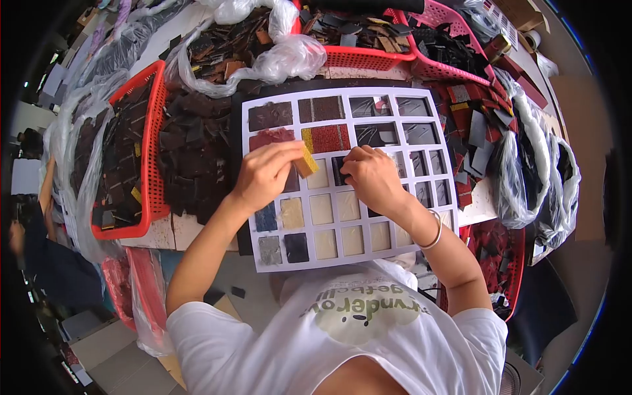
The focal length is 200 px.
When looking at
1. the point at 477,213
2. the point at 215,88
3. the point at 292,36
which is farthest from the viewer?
the point at 477,213

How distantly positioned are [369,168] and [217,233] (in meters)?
0.244

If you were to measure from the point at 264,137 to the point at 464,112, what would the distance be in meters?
0.478

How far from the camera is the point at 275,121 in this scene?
0.362 meters

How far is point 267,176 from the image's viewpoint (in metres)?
0.257

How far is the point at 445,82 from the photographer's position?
38.6cm

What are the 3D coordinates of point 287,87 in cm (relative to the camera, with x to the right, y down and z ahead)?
(-5.2, -24.0, 38.5)

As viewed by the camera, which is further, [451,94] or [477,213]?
[477,213]

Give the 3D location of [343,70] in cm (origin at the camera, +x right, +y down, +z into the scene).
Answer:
(8.1, -32.5, 43.3)

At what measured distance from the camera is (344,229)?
0.357 meters

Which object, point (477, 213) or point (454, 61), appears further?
point (477, 213)

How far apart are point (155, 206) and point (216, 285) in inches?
42.16

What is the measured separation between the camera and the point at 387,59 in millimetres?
364

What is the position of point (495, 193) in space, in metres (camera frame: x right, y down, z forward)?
(0.507, -0.015, 0.383)

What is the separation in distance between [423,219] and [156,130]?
22.38 inches

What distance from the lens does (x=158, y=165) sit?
0.344m

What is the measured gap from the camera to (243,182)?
0.890 feet

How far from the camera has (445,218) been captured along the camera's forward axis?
351mm

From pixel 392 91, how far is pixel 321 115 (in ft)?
0.557

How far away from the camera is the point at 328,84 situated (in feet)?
1.262

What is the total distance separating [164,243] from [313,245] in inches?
16.20

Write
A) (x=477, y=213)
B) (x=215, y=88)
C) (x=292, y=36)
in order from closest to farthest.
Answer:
1. (x=292, y=36)
2. (x=215, y=88)
3. (x=477, y=213)
